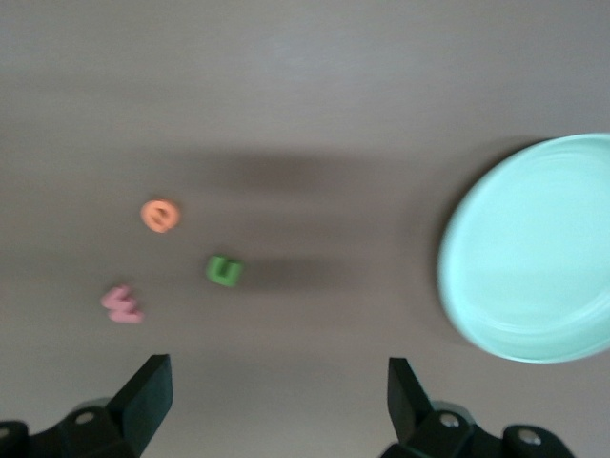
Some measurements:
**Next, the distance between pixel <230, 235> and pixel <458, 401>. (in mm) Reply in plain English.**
Looks like 280 mm.

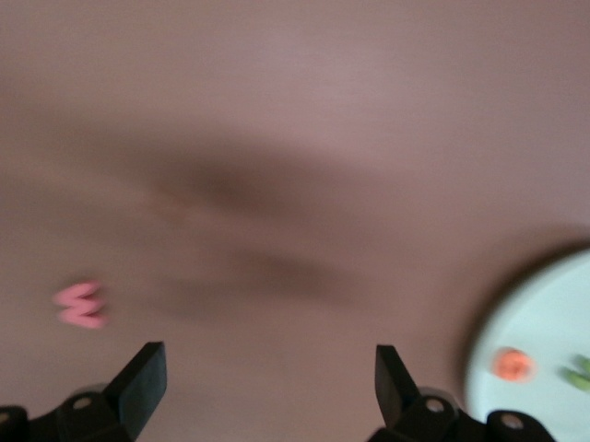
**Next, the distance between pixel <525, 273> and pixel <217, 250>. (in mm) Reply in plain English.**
Looks like 221 mm.

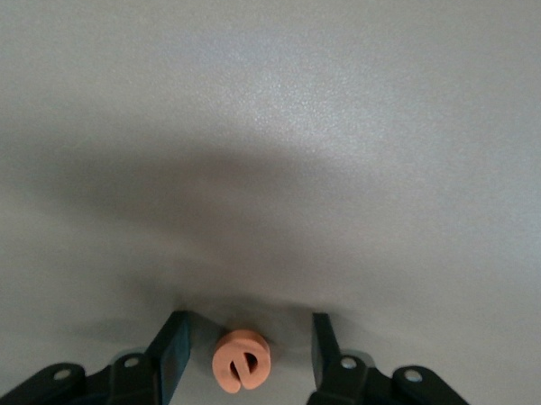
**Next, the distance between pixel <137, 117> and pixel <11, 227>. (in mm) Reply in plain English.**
Looks like 69 mm.

